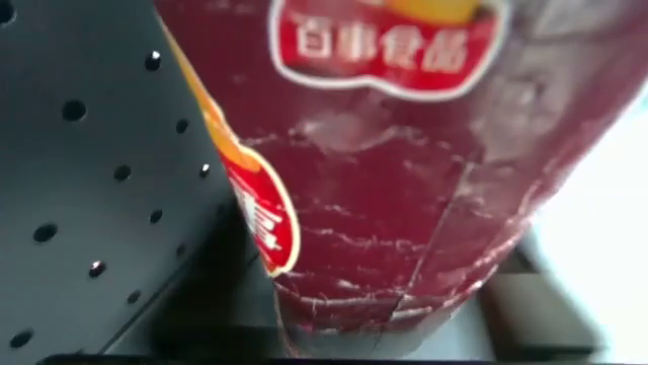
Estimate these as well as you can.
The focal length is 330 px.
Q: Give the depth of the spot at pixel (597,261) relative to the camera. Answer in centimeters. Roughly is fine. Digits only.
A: 21
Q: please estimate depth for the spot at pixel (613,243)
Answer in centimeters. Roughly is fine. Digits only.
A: 22
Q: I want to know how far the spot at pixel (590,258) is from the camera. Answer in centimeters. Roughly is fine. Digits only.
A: 21
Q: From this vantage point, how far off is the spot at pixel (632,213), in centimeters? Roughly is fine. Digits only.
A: 23
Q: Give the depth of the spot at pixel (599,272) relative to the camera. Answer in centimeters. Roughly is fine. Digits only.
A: 20
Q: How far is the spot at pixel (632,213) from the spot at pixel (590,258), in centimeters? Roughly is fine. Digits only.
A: 6
